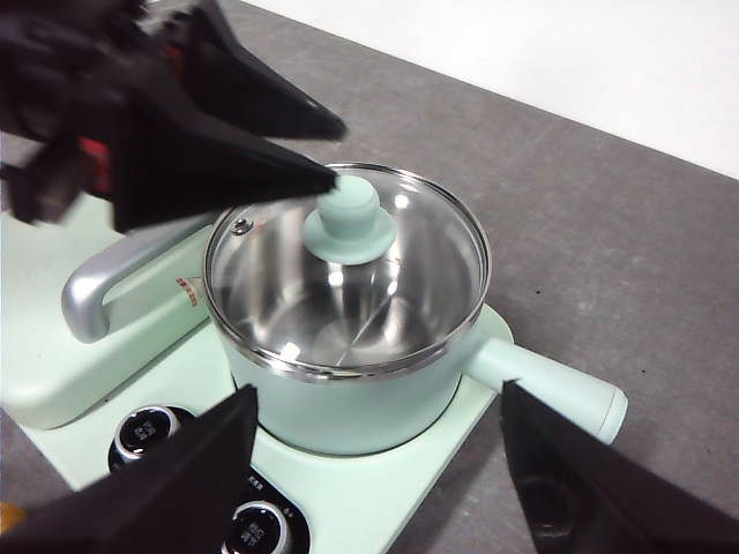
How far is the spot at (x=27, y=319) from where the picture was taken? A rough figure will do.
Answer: 13 inches
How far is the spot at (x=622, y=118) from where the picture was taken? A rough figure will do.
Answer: 24 inches
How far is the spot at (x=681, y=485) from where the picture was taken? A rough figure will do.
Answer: 14 inches
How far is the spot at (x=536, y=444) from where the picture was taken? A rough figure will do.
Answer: 4 inches
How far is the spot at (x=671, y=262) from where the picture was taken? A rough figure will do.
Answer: 19 inches
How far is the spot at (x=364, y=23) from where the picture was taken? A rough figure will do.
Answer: 30 inches
